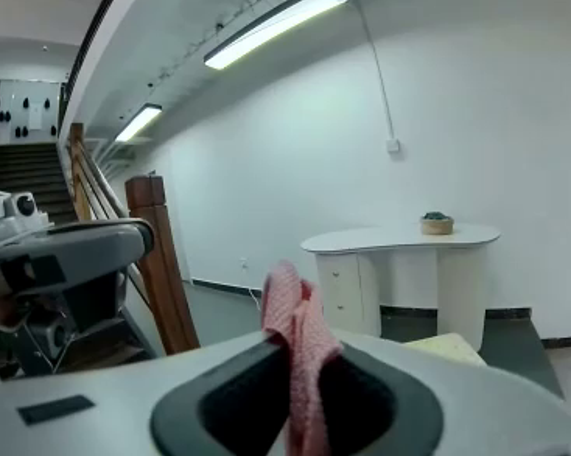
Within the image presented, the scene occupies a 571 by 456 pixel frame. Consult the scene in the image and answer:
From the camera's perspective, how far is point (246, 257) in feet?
8.832

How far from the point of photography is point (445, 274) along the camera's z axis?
1.115m

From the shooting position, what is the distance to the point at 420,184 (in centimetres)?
147.9

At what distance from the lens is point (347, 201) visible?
1835mm

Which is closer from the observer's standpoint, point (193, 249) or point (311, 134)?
point (311, 134)

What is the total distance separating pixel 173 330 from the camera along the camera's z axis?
1.145 meters

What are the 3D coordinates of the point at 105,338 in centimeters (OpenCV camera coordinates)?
(-122.4, 75.9, 131.0)

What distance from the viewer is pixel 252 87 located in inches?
85.30

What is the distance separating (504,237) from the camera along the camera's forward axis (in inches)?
47.07

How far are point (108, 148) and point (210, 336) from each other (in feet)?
11.599

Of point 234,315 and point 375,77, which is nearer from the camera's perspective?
point 375,77

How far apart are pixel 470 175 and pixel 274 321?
1.739 metres

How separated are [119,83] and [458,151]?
3.318 m

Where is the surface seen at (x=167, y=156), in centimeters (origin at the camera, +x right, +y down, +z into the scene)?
(-188.1, -110.6, 339.1)

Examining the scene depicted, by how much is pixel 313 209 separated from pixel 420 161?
97.2cm

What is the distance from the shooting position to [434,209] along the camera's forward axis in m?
1.456

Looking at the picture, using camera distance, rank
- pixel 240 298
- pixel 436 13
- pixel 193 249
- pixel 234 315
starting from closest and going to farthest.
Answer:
pixel 436 13 < pixel 234 315 < pixel 240 298 < pixel 193 249

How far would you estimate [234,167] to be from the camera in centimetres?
252.6

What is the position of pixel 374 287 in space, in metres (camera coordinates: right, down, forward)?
(0.576, 0.394, 1.447)

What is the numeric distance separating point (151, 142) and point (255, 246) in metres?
2.885

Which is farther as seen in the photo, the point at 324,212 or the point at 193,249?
the point at 193,249

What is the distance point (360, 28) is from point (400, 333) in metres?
2.410

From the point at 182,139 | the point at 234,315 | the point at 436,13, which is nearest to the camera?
the point at 436,13
